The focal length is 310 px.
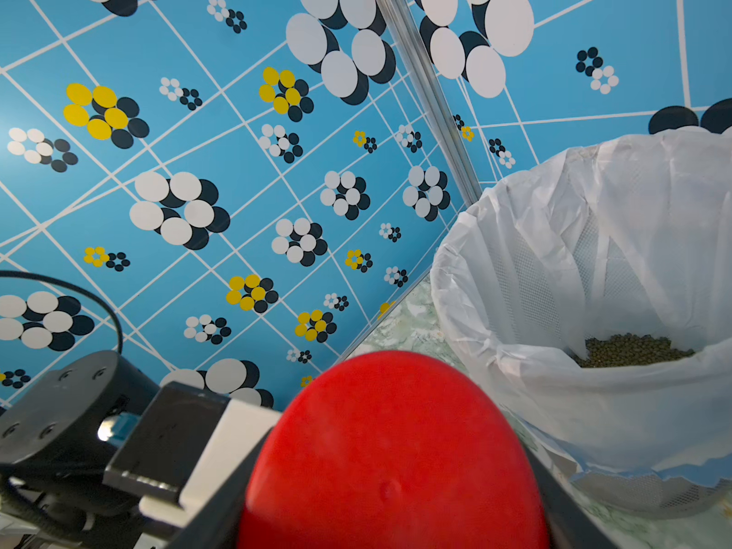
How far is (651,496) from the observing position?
0.273 metres

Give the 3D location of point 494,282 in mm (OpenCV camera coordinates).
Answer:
(142, 9, 331)

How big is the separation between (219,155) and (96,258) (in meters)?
0.253

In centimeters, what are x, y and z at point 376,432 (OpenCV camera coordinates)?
(0.3, 3.4, 7.1)

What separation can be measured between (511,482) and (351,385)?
0.132 ft

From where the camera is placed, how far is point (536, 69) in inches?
19.04

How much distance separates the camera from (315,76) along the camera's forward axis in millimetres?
581

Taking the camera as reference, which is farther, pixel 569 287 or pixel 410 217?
pixel 410 217

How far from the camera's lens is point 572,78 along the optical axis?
45.3 cm

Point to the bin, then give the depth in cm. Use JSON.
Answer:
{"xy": [542, 266], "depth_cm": 34.9}

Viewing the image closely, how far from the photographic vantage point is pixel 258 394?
71.0 centimetres

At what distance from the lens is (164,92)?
501 millimetres

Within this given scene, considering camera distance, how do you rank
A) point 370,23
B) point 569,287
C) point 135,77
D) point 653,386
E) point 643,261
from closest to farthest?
point 653,386 → point 643,261 → point 569,287 → point 135,77 → point 370,23

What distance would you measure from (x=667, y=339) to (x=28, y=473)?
0.537 m

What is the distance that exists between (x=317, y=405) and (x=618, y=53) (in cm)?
56.4

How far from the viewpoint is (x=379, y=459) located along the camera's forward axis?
0.068m

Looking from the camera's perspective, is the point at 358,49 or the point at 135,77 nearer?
the point at 135,77

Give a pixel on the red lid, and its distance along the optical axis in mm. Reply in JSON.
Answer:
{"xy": [394, 452], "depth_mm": 69}

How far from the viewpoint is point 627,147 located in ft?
0.839
